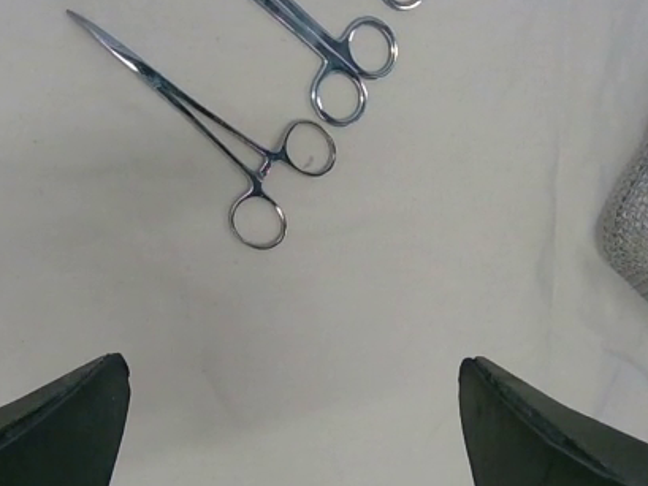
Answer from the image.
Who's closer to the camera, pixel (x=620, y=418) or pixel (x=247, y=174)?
Pixel (x=247, y=174) is nearer the lens.
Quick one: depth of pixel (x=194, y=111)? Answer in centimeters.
About 26.7 cm from the camera.
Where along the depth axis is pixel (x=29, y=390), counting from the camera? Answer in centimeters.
It's roughly 25.4 cm from the lens.
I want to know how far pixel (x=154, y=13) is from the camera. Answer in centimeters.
Somewhere near 25.6 cm.
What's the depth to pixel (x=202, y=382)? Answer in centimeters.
I'd say 28.3 cm.
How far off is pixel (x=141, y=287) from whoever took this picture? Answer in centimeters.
Maybe 26.7 cm.
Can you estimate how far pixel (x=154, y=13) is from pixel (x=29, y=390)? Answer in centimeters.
Approximately 16.3 cm.
